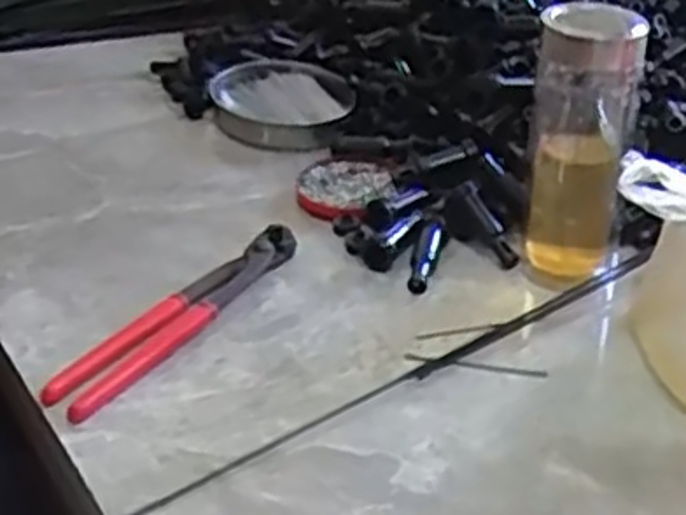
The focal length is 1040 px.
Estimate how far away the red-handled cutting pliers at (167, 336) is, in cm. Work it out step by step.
Edges: (50, 406), (287, 227)
Actual span parallel to the image plane ~ 18.2 cm
Span in pixels = sqrt((287 - 50)**2 + (406 - 227)**2) = 297 px
Depth = focal length * actual span / span in pixels = 1040 * 18.2 / 297 = 63.7 cm
